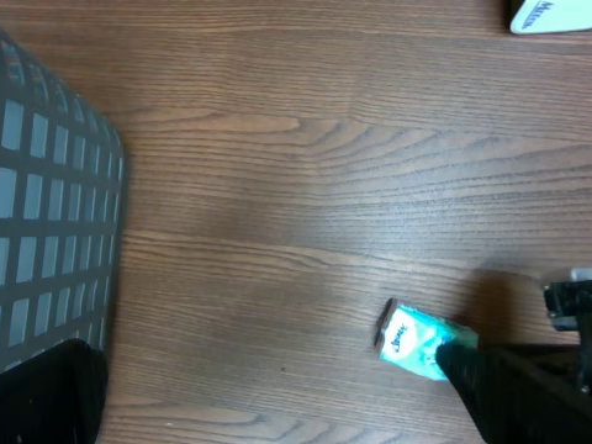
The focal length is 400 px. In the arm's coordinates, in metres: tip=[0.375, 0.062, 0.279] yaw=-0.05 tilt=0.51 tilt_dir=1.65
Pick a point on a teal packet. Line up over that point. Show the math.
Teal packet: at (413, 332)
Going straight down, the gripper lands at: (307, 275)
Offset right in the picture ≈ 0.092 m
Offset up in the picture ≈ -0.044 m
Picture right, in the arm's axes = (cos(yaw), sin(yaw)) = (cos(-0.05), sin(-0.05)) = (0.999, -0.050)
Picture up, in the arm's axes = (-sin(yaw), cos(yaw)) = (0.050, 0.999)
Move = offset right × picture right + offset up × picture up = 0.092 × (0.999, -0.050) + (-0.044) × (0.050, 0.999) = (0.090, -0.049) m
Goal = tip + move = (0.375, 0.062) + (0.090, -0.049) = (0.465, 0.013) m
Distance to move = √(0.090² + (-0.049)²) = 0.102 m
Lined up already (within 0.02 m)? 0.102 ≥ 0.02, so no
